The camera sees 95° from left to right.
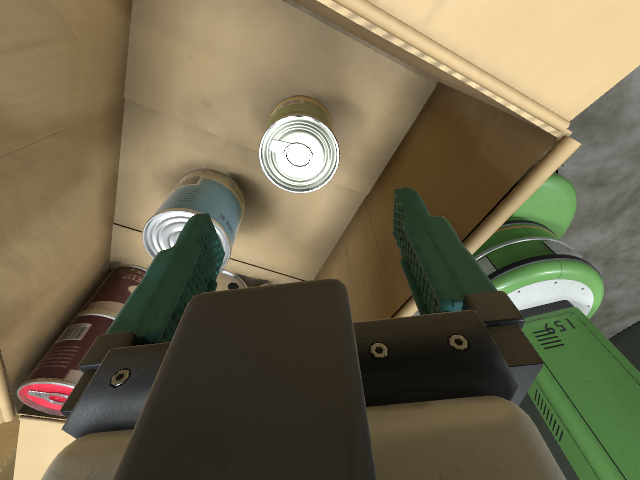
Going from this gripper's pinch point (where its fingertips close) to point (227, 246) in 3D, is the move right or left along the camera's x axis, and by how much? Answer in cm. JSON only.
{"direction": "left", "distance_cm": 7.4}

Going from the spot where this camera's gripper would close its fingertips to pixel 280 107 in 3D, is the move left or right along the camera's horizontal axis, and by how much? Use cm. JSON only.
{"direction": "left", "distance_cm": 2.4}

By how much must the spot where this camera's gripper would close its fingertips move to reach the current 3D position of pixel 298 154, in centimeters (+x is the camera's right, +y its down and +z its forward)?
(-0.8, -5.7, 6.8)

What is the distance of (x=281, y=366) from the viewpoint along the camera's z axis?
0.140 ft

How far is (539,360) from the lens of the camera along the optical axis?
0.07 meters

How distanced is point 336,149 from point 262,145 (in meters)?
0.06

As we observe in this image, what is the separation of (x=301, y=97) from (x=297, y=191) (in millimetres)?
85

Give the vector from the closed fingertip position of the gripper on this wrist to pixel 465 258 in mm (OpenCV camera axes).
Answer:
(58, 15, -57)

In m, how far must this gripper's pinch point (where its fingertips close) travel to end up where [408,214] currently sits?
0.06

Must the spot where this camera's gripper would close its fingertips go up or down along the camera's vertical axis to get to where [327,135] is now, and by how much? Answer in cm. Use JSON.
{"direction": "up", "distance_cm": 6.9}

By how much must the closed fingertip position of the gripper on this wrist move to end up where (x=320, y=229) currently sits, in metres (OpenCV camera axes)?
(0.009, -0.004, 0.195)

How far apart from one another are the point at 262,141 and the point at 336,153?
56mm

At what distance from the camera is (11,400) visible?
0.26 metres

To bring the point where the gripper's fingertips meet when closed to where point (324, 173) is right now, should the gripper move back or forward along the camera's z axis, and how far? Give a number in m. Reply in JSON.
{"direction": "forward", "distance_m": 0.077}

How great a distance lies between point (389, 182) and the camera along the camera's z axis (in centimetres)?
28.5

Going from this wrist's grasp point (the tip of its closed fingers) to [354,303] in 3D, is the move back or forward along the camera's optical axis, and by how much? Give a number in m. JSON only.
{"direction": "forward", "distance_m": 0.111}

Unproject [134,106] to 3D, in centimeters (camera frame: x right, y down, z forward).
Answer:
(-16.7, -12.0, 26.5)

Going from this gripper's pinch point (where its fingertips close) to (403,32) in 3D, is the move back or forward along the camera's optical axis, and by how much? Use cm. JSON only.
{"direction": "back", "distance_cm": 5.0}

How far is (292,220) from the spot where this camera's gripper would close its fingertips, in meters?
0.19

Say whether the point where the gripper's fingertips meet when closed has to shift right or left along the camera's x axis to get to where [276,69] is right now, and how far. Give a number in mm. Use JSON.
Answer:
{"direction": "left", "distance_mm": 28}
